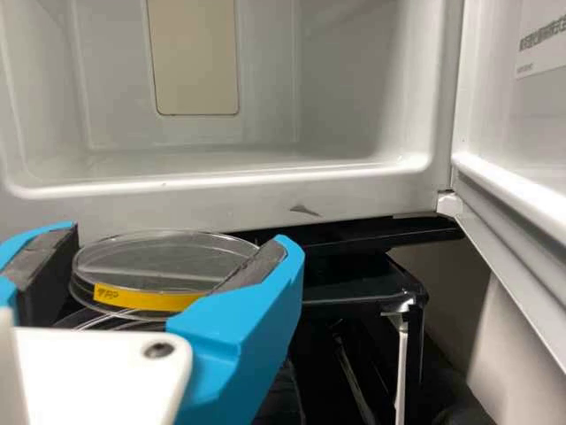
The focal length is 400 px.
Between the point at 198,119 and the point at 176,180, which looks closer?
the point at 176,180

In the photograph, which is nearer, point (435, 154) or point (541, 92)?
point (541, 92)

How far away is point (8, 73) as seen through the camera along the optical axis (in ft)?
0.69

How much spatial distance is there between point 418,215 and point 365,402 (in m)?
0.19

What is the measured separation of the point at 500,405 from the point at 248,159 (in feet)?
1.03

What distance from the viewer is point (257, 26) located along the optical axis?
18.90 inches

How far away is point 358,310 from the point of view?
0.24 metres

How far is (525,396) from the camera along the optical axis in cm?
26.3

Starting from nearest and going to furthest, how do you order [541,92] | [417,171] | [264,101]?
[541,92]
[417,171]
[264,101]

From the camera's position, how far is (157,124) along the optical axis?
1.561ft

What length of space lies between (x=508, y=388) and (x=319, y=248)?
17.0cm

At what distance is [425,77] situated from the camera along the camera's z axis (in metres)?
0.27

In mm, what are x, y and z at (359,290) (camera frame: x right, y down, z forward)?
(48, 50, 252)

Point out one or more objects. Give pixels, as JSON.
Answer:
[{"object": "petri dish", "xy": [169, 266]}]

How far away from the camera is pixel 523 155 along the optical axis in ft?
0.48

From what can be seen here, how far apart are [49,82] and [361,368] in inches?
14.23

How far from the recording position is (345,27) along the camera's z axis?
381 mm

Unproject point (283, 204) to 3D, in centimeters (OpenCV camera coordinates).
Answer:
(0.0, -0.5, 25.2)
